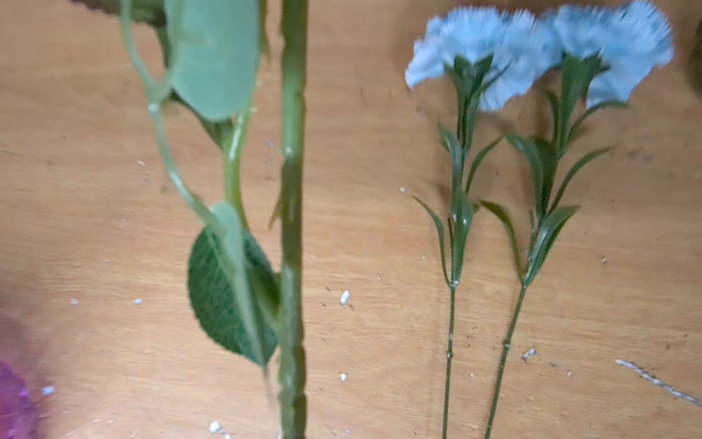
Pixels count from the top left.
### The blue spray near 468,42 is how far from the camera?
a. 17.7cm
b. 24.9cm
b

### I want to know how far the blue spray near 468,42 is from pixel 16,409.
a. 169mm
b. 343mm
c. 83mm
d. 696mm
b

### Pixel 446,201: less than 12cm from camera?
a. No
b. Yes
a

